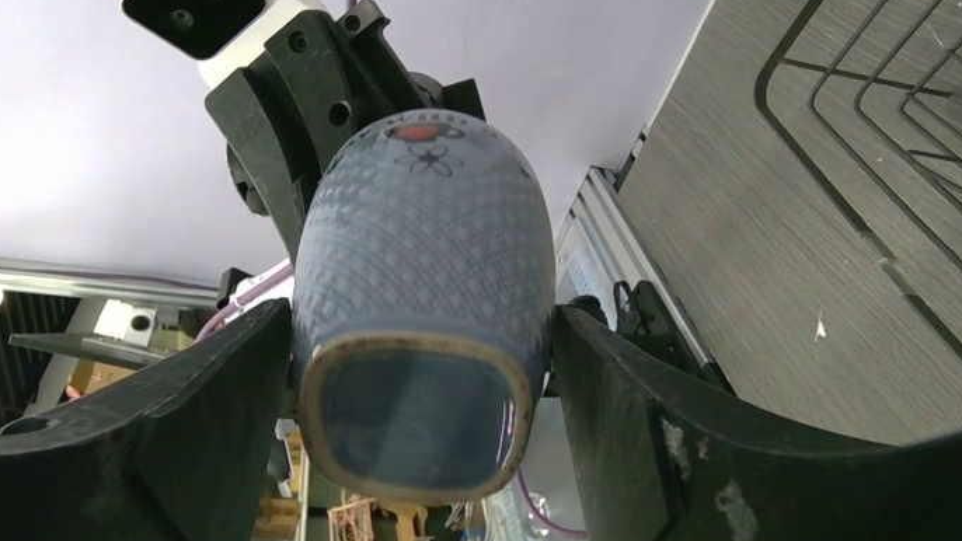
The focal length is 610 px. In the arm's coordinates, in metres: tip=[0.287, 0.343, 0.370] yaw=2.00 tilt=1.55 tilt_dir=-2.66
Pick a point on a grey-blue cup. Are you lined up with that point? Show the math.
Grey-blue cup: at (425, 264)
Spot straight below the gripper: right of the picture
Offset right in the picture ≈ 0.035 m (measured in the arm's xy plane; from this camera angle, the point appears left of the landing spot)
Offset up in the picture ≈ -0.010 m
Picture right, in the arm's axes = (cos(yaw), sin(yaw)) = (cos(2.00), sin(2.00)) = (-0.416, 0.909)
Picture up, in the arm's axes = (-sin(yaw), cos(yaw)) = (-0.909, -0.416)
Move = offset right · picture right + offset up · picture up = 0.035 · (-0.416, 0.909) + (-0.010) · (-0.909, -0.416) = (-0.005, 0.036) m
Goal = tip + move = (0.287, 0.343) + (-0.005, 0.036) = (0.282, 0.379) m
Distance to move = √((-0.005)² + 0.036²) = 0.036 m
Lined up (within 0.02 m)? 0.036 ≥ 0.02, so no
